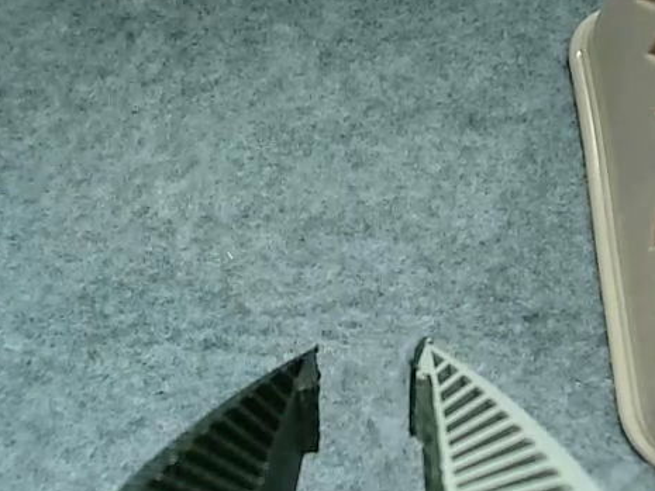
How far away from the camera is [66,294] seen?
192 mm

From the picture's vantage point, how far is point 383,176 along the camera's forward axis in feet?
0.643

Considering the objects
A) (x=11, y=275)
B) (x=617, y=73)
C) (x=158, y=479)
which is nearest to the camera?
(x=158, y=479)

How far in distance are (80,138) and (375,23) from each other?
10.1cm

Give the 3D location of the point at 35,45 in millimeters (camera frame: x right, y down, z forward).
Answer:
(-96, -65, 217)

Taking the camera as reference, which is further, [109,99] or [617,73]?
[109,99]

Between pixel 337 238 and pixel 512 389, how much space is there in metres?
0.067

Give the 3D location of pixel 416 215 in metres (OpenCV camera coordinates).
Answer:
(0.027, -0.009, 0.192)

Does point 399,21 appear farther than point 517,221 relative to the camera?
Yes

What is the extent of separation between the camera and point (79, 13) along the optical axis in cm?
22.0

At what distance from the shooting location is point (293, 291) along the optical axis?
187mm

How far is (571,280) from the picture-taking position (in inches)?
7.19

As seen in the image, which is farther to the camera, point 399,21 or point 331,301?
point 399,21

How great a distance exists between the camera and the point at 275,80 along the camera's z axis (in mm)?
208

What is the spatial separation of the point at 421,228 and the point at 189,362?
7.9 centimetres

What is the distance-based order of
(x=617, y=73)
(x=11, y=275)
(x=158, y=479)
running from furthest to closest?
1. (x=11, y=275)
2. (x=617, y=73)
3. (x=158, y=479)

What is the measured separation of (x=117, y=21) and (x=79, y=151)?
0.154 feet

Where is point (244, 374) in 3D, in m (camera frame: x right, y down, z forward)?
(-0.024, 0.037, 0.182)

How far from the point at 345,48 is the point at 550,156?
0.074 meters

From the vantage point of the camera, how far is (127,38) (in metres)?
0.216

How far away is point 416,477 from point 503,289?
0.059 meters

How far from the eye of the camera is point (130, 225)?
197 millimetres

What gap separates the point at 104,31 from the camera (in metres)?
0.217
